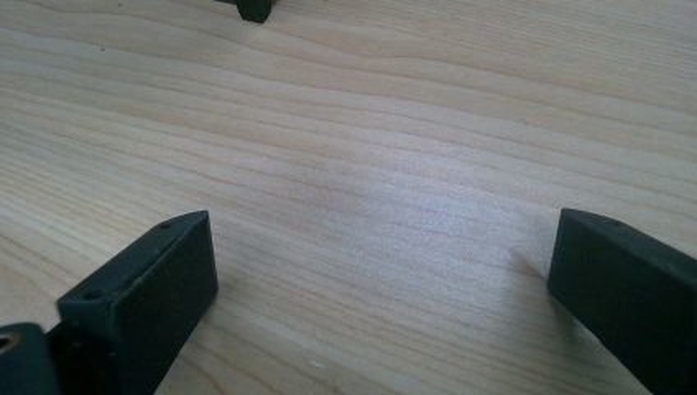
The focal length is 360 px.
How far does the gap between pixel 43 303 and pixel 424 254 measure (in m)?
0.104

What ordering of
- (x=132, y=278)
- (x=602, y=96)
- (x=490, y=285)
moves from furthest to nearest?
1. (x=602, y=96)
2. (x=490, y=285)
3. (x=132, y=278)

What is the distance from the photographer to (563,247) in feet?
0.259

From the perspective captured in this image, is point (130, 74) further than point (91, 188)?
Yes

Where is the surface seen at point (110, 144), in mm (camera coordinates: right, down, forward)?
(-79, -18, 119)

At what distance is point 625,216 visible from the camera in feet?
0.346

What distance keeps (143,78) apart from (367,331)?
12.0 centimetres

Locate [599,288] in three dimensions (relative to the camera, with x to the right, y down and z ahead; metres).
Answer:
(0.049, 0.018, 0.070)

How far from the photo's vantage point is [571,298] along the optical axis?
78 mm

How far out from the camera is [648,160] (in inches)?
4.50

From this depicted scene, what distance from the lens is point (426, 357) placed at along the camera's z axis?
0.088 metres

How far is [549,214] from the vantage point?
0.106 meters

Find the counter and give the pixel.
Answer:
(370, 124)

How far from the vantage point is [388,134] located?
12.0cm

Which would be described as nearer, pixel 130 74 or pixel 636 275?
pixel 636 275

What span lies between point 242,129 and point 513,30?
114 mm

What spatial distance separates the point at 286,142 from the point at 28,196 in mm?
81

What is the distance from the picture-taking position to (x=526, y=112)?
12.4cm
